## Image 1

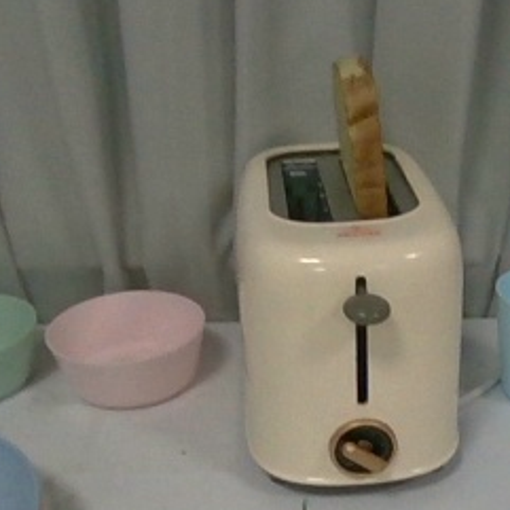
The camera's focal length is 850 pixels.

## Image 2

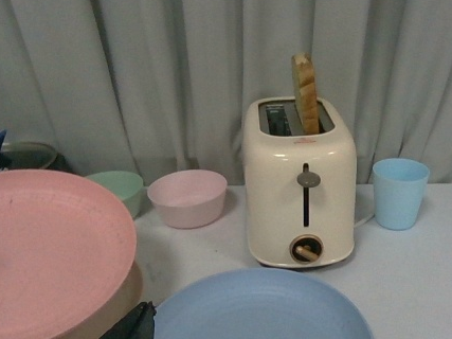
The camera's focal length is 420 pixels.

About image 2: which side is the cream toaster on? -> right
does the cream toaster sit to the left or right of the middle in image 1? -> right
